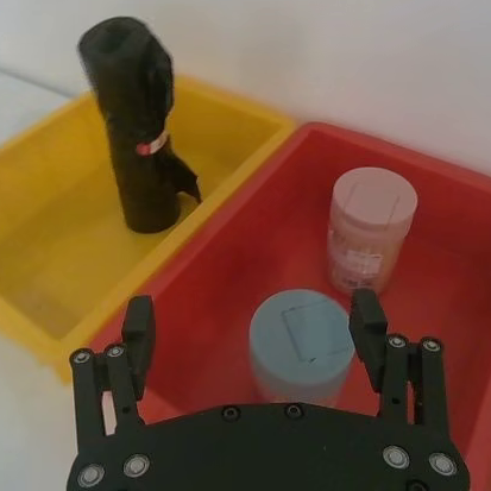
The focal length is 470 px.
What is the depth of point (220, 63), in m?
0.396
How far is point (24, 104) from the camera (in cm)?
52.4
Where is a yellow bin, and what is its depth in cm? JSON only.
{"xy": [5, 243], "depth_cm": 37.5}
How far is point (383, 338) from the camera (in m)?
0.155
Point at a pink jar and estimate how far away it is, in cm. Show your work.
Position in the image: (369, 219)
Edges: (328, 225), (405, 235)
Size in the image = √((405 − 328)² + (235 − 225)²) = 78 px
True size ≈ 4.5 cm
Distance = focal length × true size ÷ size in the image = 470 × 4.5 ÷ 78 = 27.1 cm
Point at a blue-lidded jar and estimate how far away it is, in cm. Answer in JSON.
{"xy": [302, 351], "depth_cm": 21.0}
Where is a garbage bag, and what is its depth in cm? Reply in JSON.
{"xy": [132, 99], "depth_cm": 27.9}
